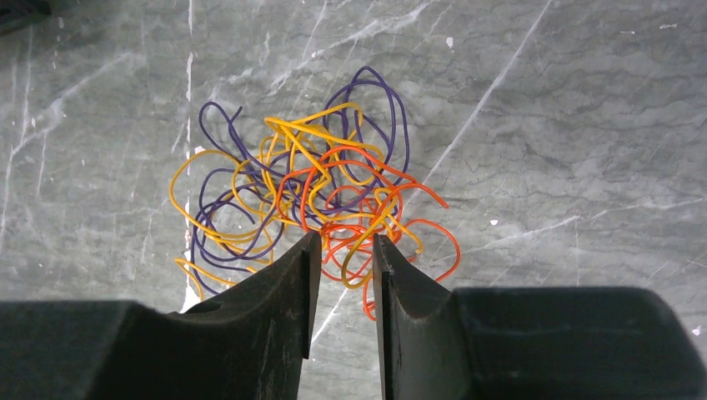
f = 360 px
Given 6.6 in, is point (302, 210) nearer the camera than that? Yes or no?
no
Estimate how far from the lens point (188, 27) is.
229 mm
